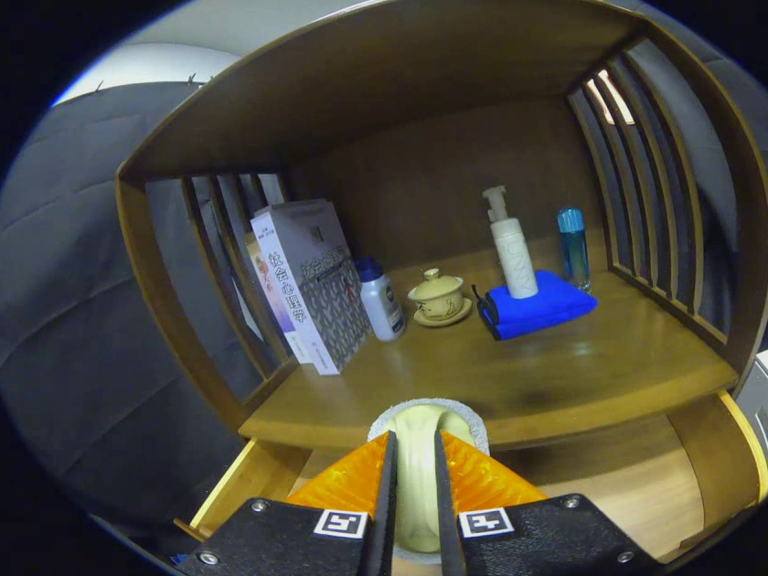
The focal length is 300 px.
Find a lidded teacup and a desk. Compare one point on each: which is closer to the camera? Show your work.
Lidded teacup: pixel (440, 297), depth ≈ 39.7 cm
Desk: pixel (551, 378), depth ≈ 25.2 cm
Depths: 25.2 < 39.7
Answer: desk
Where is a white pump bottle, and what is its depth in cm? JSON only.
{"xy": [512, 245], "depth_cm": 39.1}
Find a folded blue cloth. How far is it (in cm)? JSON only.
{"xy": [538, 307], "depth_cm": 35.3}
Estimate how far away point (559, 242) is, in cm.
45.2
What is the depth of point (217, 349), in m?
0.746
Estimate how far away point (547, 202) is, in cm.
42.6
